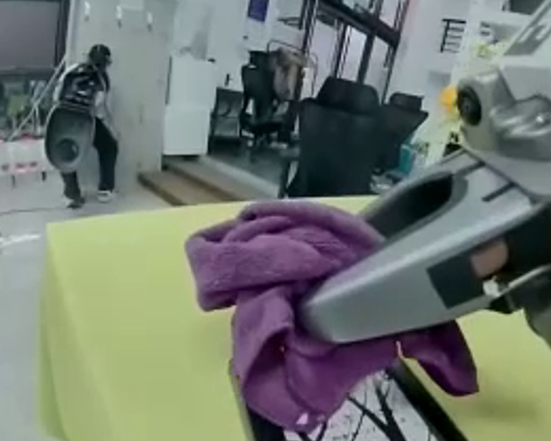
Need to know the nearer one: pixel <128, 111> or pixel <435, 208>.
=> Pixel <435, 208>
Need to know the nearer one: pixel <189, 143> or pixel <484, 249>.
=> Pixel <484, 249>
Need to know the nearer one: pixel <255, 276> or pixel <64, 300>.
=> Pixel <255, 276>
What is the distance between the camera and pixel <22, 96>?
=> 291.3 cm
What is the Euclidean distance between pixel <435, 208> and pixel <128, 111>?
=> 345.1 cm
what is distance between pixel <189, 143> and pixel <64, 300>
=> 357.4 cm
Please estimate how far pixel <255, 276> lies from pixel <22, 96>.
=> 409.4 cm
